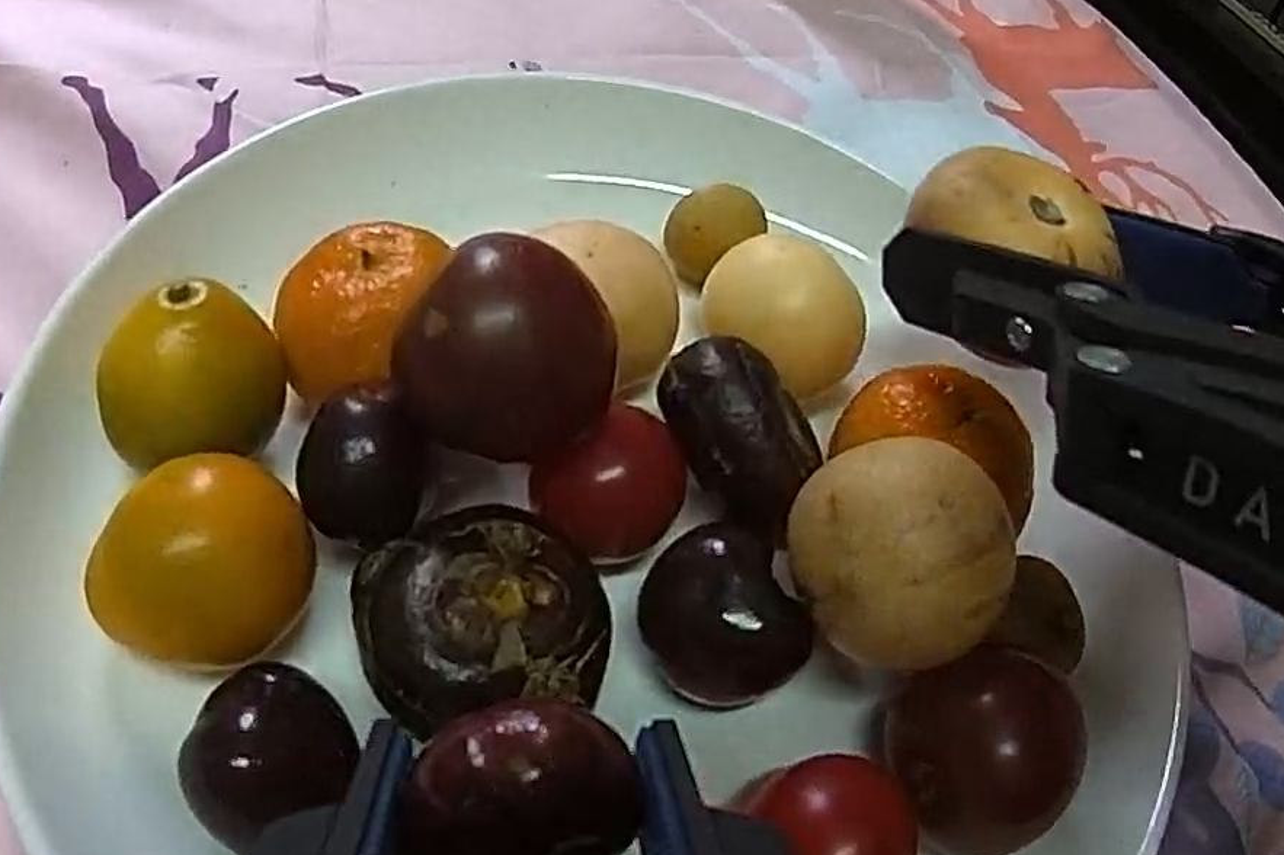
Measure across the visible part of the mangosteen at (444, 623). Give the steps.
Actual size ≈ 4.3 cm
Edges: (356, 643), (600, 590)
Apparent size = √((600 − 356)² + (643 − 590)²) = 250 px
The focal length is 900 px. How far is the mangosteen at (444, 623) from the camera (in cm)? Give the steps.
Distance from the camera = focal length × actual size / apparent size = 900 × 4.3 / 250 = 15.5 cm
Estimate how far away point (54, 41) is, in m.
0.279
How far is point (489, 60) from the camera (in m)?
0.288
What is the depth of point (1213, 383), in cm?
8.1
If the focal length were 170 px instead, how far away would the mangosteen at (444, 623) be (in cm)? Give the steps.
Distance from the camera = focal length × actual size / apparent size = 170 × 4.3 / 250 = 2.9 cm
